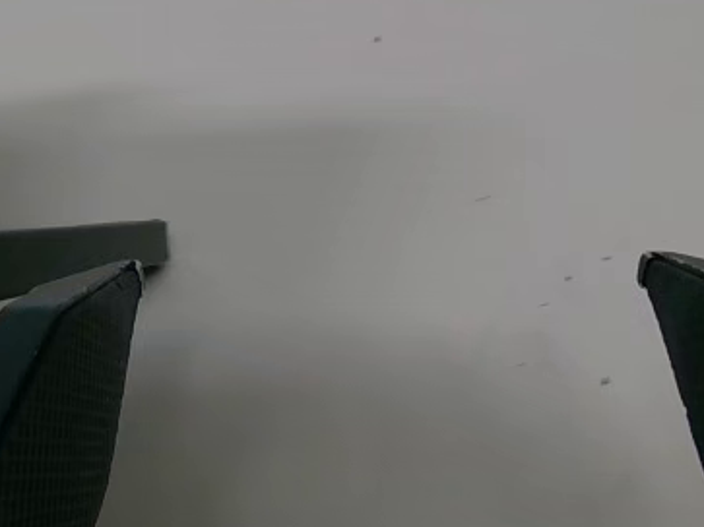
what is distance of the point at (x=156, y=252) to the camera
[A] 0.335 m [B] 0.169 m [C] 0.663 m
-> B
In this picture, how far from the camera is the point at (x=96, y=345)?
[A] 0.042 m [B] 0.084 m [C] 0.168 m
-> B
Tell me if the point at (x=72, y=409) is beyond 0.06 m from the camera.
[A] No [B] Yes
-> B
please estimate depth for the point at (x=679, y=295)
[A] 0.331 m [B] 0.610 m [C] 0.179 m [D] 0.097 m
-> D
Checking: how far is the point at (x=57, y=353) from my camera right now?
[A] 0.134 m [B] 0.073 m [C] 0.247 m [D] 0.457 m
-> B
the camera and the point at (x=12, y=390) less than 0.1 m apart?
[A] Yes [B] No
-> A
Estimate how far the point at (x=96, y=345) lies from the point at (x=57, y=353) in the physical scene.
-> 0.011 m
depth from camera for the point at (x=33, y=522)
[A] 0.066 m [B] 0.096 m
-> A
